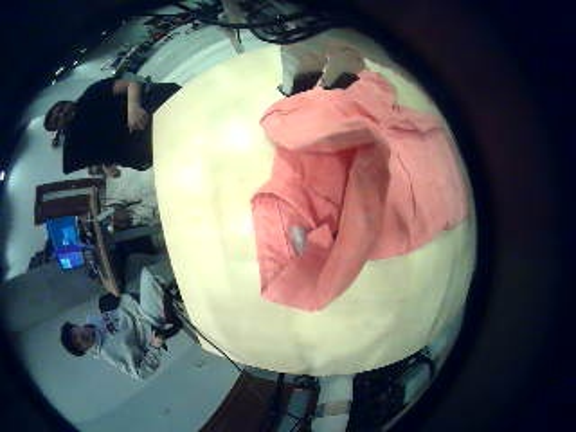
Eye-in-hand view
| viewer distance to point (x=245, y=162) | 18.7 centimeters |
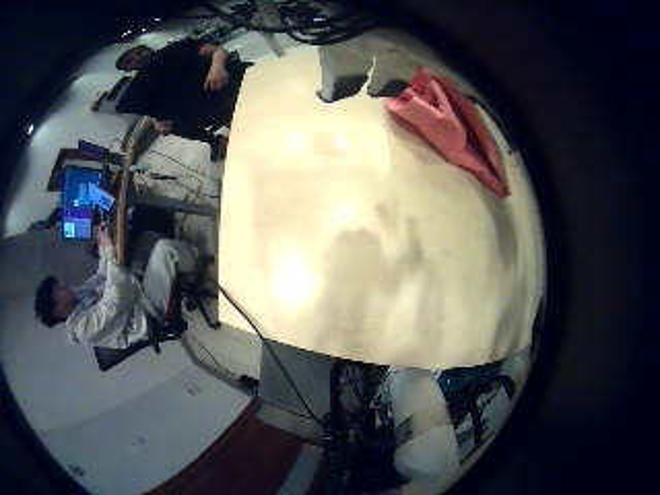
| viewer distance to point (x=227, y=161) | 28.1 centimeters |
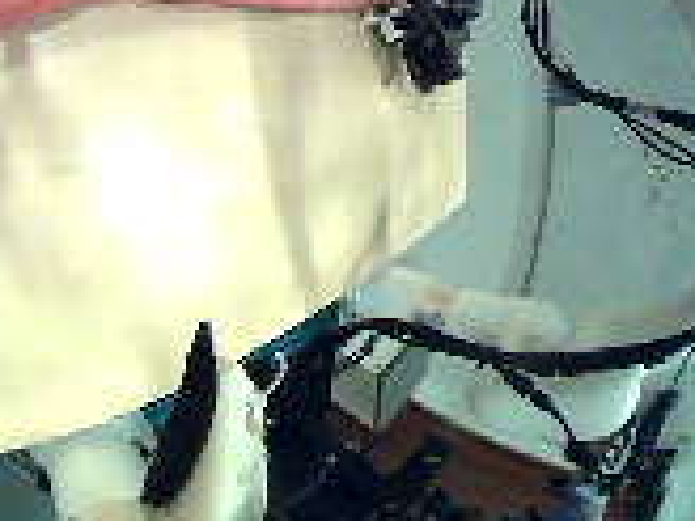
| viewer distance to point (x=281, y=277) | 35.0 centimeters |
